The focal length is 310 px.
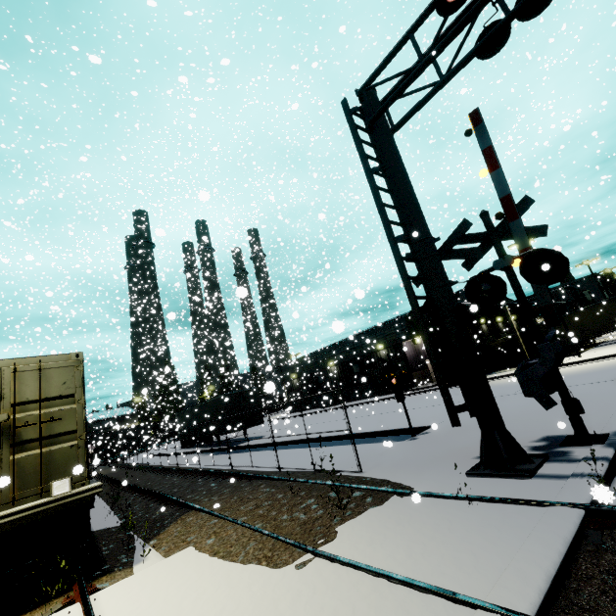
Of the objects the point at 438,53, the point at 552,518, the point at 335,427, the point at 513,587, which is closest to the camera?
the point at 513,587

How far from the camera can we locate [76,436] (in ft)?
20.6

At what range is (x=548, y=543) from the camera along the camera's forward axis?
128 inches

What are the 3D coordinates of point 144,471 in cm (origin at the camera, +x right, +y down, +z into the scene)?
(-1047, 1051, 2015)

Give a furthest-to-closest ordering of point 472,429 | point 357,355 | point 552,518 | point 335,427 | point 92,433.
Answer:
point 92,433
point 357,355
point 335,427
point 472,429
point 552,518

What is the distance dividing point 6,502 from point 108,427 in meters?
72.1

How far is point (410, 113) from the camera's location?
742 centimetres

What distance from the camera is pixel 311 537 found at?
483 centimetres

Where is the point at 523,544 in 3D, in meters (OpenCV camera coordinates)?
(2.30, 2.52, 3.34)

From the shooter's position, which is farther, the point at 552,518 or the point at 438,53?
the point at 438,53

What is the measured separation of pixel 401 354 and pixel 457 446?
27.8 m

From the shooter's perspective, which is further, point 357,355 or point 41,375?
point 357,355

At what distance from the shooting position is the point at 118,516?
1001 cm

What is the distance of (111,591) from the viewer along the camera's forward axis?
477 centimetres

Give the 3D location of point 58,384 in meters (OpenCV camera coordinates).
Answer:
(-5.07, 1.56, 6.39)

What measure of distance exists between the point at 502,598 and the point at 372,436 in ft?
36.8

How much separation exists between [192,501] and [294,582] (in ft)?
21.2

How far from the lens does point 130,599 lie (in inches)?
172

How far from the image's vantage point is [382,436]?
1306 cm

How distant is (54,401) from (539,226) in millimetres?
10592

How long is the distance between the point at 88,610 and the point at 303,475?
542 cm

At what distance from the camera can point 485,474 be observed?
5.47 metres

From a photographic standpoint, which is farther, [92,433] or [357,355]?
[92,433]
